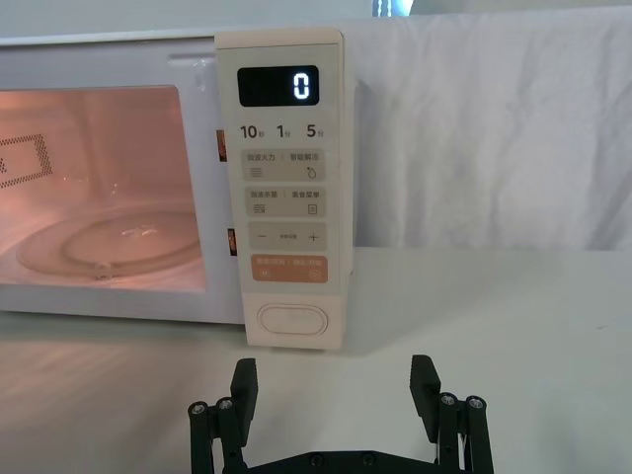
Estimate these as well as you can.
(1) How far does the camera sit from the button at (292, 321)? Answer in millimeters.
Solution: 315 mm
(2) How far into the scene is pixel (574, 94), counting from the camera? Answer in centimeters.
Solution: 52.6 cm
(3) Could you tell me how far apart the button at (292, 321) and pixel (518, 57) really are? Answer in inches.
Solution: 18.6 in
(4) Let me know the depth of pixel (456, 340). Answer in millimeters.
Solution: 353 mm
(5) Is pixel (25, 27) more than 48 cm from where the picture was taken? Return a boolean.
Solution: True
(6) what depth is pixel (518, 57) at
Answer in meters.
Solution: 0.518 m
